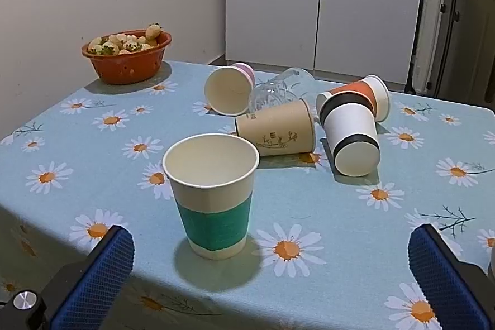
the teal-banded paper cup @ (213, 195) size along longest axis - 103 mm
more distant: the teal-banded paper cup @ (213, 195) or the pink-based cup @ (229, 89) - the pink-based cup
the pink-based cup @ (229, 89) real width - 75 mm
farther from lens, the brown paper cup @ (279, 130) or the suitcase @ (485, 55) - the suitcase
